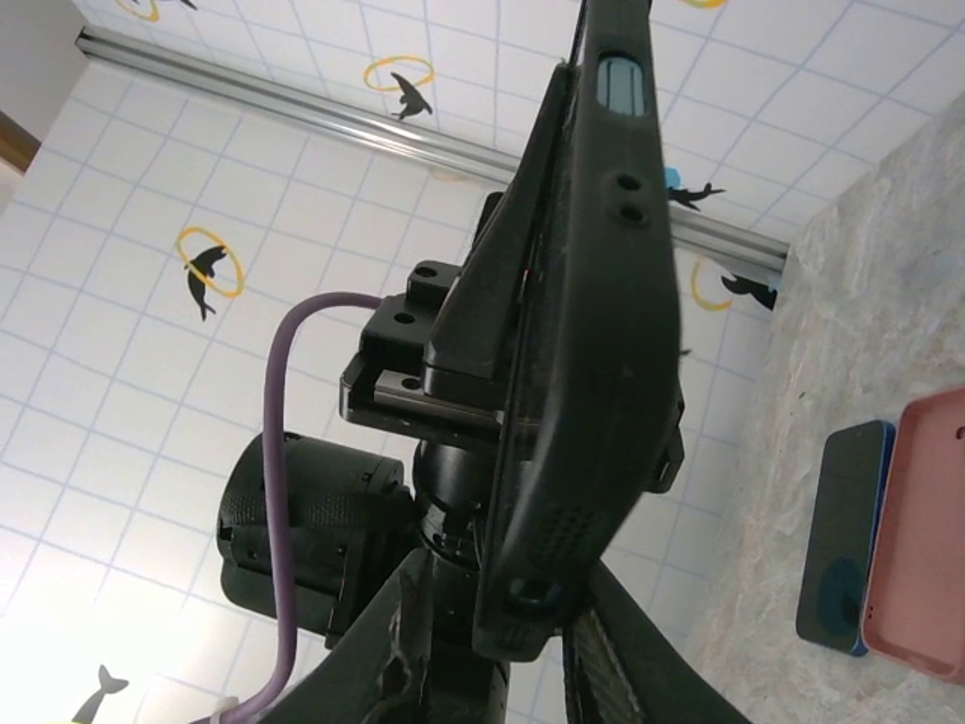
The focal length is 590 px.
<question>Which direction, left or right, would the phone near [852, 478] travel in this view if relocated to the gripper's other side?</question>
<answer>left</answer>
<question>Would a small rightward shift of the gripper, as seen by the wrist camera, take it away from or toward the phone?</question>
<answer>toward</answer>
